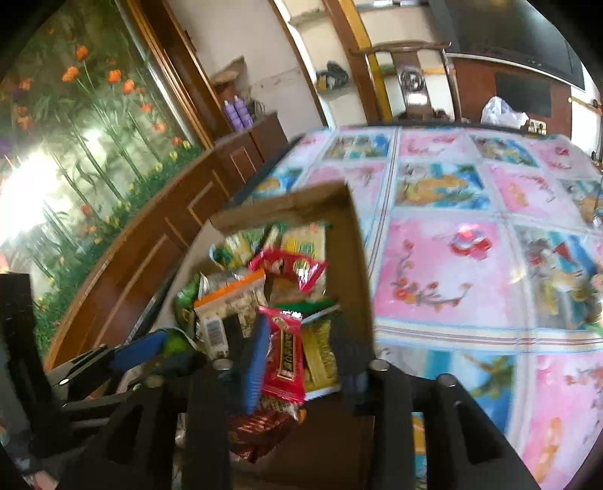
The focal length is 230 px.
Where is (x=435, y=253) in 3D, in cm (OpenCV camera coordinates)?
(12.9, -0.7, 19.0)

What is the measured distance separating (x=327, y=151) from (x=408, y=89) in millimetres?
703

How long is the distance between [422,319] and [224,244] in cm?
19.3

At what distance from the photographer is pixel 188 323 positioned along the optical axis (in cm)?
19.3

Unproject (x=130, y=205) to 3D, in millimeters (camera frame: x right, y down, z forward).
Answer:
(-731, -238, 799)

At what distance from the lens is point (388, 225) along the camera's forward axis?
238 millimetres

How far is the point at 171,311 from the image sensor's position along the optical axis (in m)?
0.23

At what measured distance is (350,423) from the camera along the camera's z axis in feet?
0.40

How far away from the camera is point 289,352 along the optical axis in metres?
0.13

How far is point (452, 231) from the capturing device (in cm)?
19.6

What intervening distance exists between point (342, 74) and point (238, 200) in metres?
1.20

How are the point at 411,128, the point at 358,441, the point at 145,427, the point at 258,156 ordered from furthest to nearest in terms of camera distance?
the point at 258,156 → the point at 411,128 → the point at 358,441 → the point at 145,427

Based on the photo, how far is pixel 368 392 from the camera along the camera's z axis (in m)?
0.07

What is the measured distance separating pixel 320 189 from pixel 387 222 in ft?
0.29

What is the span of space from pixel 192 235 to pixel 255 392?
114.8cm

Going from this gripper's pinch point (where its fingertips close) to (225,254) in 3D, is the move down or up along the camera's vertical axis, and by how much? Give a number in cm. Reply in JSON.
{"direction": "up", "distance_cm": 4.2}

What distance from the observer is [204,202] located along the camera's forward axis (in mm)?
1144

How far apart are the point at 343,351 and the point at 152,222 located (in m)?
1.03

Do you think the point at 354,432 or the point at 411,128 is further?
the point at 411,128

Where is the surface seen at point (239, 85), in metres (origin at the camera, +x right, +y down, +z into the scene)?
(-0.425, -1.290, 1.309)

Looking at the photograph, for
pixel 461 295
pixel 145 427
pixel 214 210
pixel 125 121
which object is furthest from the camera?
pixel 214 210

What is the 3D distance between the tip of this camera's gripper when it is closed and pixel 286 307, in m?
0.05

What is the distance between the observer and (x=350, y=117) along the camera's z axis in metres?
1.26

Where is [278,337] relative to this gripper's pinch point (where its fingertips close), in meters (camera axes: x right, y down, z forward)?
(-0.013, 0.010, 0.004)

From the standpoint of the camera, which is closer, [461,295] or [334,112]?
[461,295]

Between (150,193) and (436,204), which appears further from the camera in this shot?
(150,193)

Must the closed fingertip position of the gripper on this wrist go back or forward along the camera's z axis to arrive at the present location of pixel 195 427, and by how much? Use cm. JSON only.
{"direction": "back", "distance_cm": 8.2}
